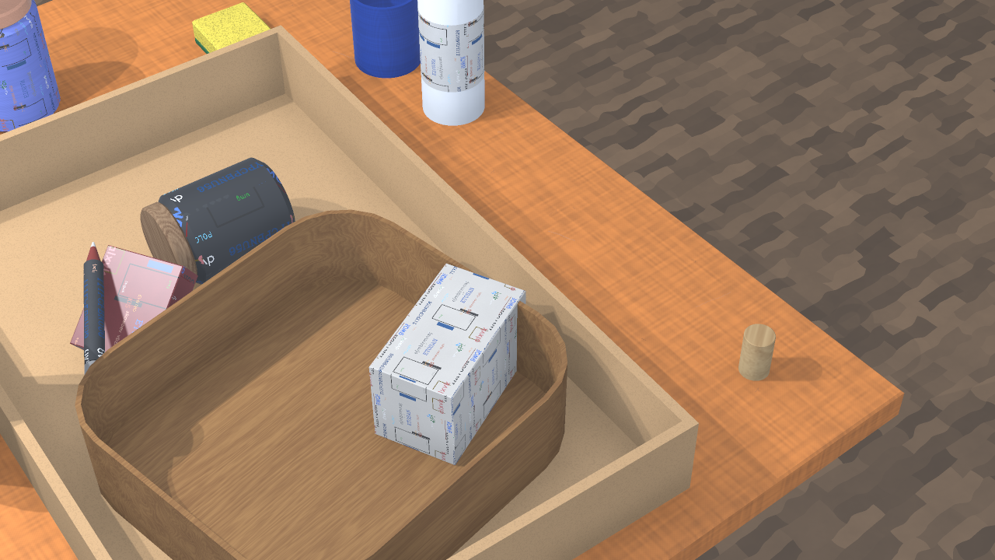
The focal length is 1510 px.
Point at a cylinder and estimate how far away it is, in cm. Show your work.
Position in the image: (756, 351)
Edges: (752, 379), (761, 324)
Apparent size = sqrt((761 - 752)**2 + (379 - 324)**2) = 56 px
Actual size ~ 4.6 cm
Depth = focal length * actual size / apparent size = 1510 * 4.6 / 56 = 124.0 cm
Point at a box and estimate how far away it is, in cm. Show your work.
Position in the image: (447, 364)
Edges: (396, 441), (499, 282)
Apparent size = sqrt((499 - 396)**2 + (441 - 282)**2) = 189 px
Actual size ~ 14.5 cm
Depth = focal length * actual size / apparent size = 1510 * 14.5 / 189 = 115.8 cm
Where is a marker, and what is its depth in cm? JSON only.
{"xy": [93, 308], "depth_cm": 117.3}
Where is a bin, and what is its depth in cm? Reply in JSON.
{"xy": [298, 409], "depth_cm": 118.0}
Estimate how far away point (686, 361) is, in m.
1.223
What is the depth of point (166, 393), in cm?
119.2
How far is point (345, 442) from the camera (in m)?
1.156
